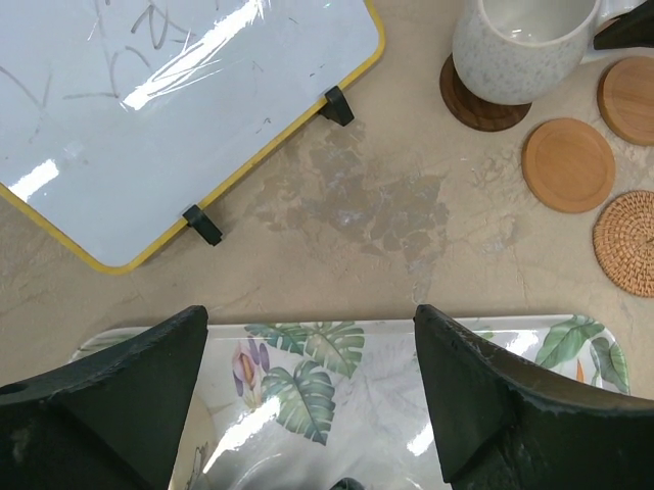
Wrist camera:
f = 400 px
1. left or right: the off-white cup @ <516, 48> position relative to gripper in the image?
right
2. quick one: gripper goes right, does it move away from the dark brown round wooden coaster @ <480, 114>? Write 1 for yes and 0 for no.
0
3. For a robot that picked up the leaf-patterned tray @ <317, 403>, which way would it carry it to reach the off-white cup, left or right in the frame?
right
